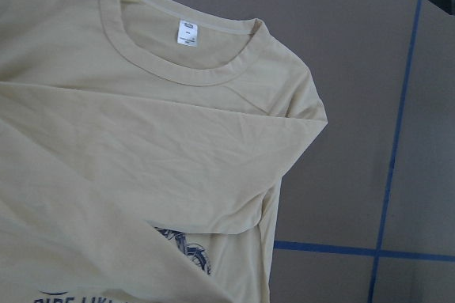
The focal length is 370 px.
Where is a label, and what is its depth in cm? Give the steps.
Position in the image: (187, 29)
Edges: (186, 44), (189, 22)
Span in the image = √((189 − 186)² + (44 − 22)²) = 22 px
Physical span ≈ 2.4 cm
Distance from the camera = focal length × physical span ÷ span in the image = 370 × 2.4 ÷ 22 = 40.4 cm
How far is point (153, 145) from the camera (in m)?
0.362
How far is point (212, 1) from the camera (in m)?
0.396
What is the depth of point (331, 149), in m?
0.489
